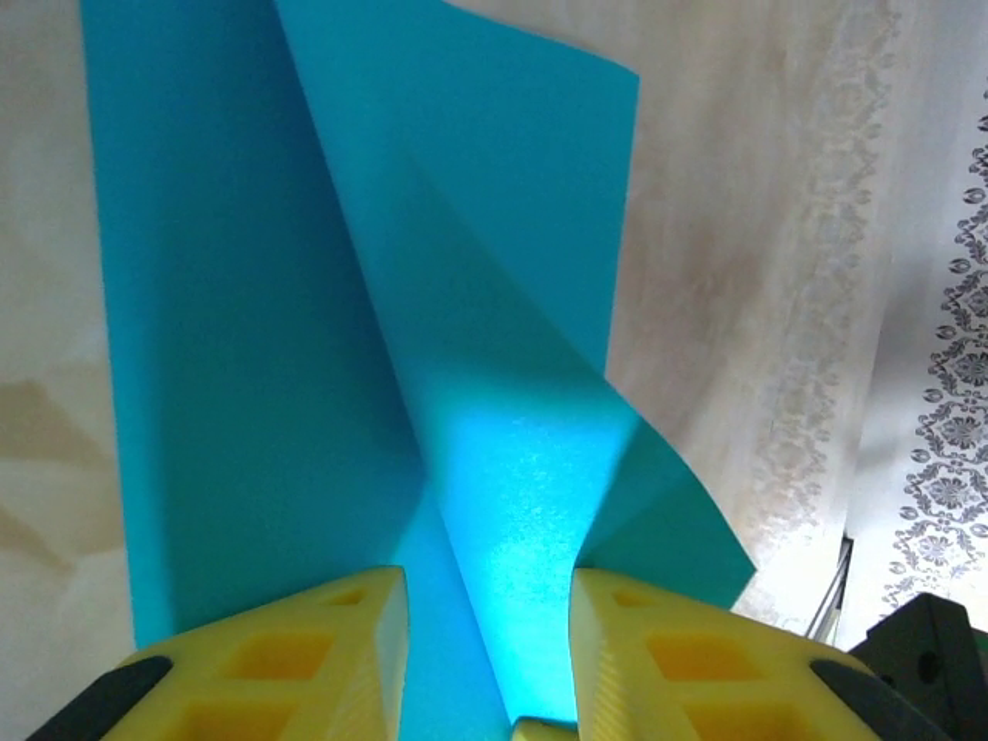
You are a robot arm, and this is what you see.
**Tell me whether the teal-blue paper sheet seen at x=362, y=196 sits left of the fingers.**
Yes

**From the wrist camera's point of view, how high or low is the teal-blue paper sheet relative to the gripper's aim? Measure in millimeters.**
58 millimeters up

